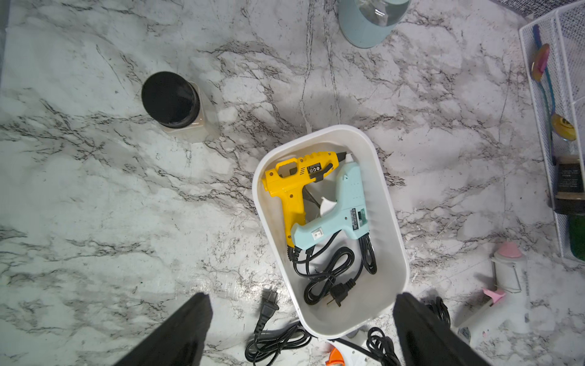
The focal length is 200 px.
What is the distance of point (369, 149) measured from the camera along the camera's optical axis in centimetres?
25.2

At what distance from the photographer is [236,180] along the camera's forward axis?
0.949ft

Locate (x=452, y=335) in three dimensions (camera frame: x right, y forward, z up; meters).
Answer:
(0.047, 0.062, -0.043)

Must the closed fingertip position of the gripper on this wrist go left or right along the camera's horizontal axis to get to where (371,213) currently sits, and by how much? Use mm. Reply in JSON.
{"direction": "right", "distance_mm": 104}

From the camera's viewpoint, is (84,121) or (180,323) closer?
(180,323)

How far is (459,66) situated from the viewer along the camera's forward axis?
13.48 inches

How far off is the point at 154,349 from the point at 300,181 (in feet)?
0.66

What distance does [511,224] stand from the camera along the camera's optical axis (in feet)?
1.29

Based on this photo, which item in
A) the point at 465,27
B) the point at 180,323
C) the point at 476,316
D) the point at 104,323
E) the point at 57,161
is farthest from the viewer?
the point at 476,316

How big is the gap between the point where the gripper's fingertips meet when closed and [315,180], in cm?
17.6

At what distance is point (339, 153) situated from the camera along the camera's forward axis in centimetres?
28.1

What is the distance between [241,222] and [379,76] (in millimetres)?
294

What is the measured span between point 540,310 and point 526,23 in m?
0.53

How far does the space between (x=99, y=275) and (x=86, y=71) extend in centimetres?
23.8

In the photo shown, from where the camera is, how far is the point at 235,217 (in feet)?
0.96

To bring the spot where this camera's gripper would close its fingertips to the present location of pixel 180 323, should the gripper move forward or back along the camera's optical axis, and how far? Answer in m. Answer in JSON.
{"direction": "back", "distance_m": 0.019}

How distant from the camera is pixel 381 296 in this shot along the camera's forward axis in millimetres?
280

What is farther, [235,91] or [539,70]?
[539,70]

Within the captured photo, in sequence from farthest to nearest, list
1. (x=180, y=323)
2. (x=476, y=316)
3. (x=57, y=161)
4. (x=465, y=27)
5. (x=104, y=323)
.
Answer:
(x=476, y=316) → (x=465, y=27) → (x=104, y=323) → (x=57, y=161) → (x=180, y=323)

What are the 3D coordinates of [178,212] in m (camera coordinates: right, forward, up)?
(-0.165, 0.278, -0.032)

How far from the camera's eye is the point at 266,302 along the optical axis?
297 millimetres

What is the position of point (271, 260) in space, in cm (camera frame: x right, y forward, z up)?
(-4.1, 30.8, -10.4)

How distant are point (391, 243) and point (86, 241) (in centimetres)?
39.9

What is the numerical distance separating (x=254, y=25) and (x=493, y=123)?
1.405ft

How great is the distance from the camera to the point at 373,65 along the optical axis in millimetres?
314

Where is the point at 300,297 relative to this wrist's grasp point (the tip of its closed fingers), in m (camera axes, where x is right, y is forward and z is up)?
(0.001, 0.192, -0.095)

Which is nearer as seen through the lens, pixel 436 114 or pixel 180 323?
pixel 180 323
